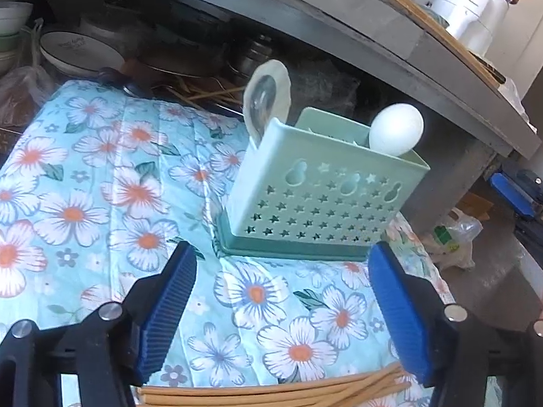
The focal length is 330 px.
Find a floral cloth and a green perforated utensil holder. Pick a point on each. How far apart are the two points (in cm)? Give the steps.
Floral cloth: at (109, 177), depth ≈ 28.9 cm
Green perforated utensil holder: at (311, 193), depth ≈ 29.3 cm
Offset across the image ≈ 19.7 cm
Depth offset = 29.3 − 28.9 = 0.4 cm
Distance = √(offset across the image² + depth offset²) = √(19.7² + 0.4²) = 19.7 cm
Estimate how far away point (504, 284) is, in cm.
174.8
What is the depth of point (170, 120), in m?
0.423
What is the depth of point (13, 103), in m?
0.416
